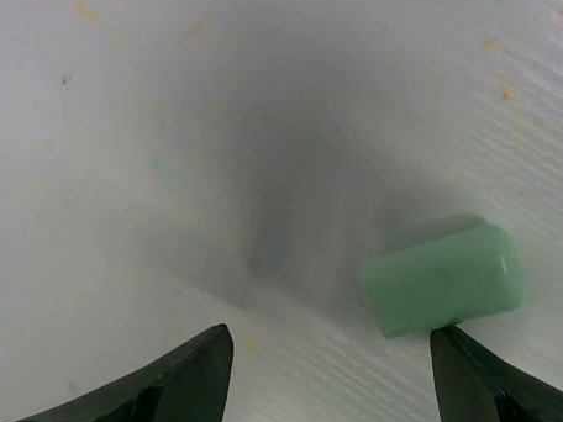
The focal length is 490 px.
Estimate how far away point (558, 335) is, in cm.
14.2
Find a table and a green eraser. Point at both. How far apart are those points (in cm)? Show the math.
Table: pixel (136, 120), depth: about 14.2 cm
Green eraser: pixel (442, 279), depth: about 13.9 cm
Gap across the image: about 10.0 cm
Depth gap = 14.2 - 13.9 = 0.3 cm
Distance = sqrt(gap across the image^2 + depth gap^2) = sqrt(10.0^2 + 0.3^2) = 10.0 cm
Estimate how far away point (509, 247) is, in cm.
13.4
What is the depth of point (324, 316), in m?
0.16
